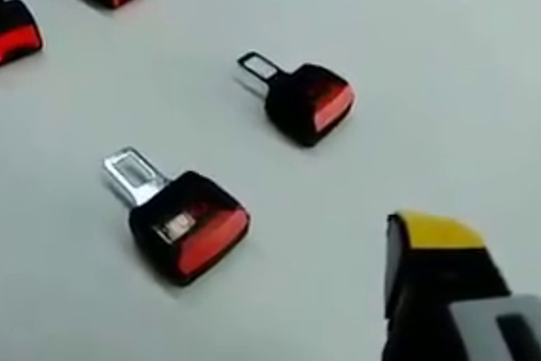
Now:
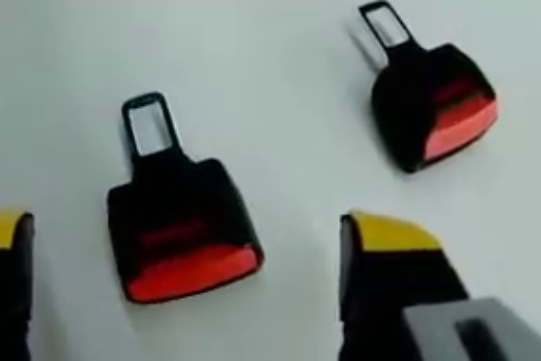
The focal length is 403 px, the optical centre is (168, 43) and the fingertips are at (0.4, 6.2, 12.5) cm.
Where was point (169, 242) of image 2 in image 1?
[187, 226]
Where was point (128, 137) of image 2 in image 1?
[115, 182]
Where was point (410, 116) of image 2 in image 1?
[297, 110]
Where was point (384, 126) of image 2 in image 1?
[279, 123]
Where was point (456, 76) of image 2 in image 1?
[316, 79]
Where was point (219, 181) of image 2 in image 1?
[201, 181]
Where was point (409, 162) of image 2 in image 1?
[306, 139]
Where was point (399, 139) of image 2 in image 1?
[294, 126]
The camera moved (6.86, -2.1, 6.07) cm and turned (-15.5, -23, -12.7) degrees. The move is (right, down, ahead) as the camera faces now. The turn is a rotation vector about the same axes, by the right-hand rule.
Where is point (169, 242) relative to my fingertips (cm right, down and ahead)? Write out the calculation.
In image 1: (187, 226)
Lens distortion: significant, but it mostly cancels in the depth
Corrected for the turn = (187, 226) rotated by (15.5, 23, 12.7) degrees = (321, 133)
Parallax in x = 321 - 169 = 152 px
Pixels from centre = 321 - 168 = 153 px
Depth = (focal length * move right - pixels from centre * move ahead) / parallax = (403 * 6.86 - 153 * 6.07) / 152 = (2764.58 - 928.71) / 152 = 1835.87 / 152 = 12.1 cm
Right of the camera ≈ 0.0 cm
Down from the camera ≈ 6.6 cm
Offset = (right, down, depth) - fingertips = (0.0, 6.6, 12.1) - (0.4, 6.2, 12.5) = (-0.4, 0.4, -0.4) cm
Between the fingers? yes
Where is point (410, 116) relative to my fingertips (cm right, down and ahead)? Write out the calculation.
In image 1: (297, 110)
Lens distortion: too large to triangulate
Estimated depth ≈ 13.8 cm
Right of the camera ≈ 9.6 cm
Down from the camera ≈ 2.9 cm
Offset = (right, down, depth) - fingertips = (9.6, 2.9, 13.8) - (0.4, 6.2, 12.5) = (9.2, -3.3, 1.3) cm
Between the fingers? no
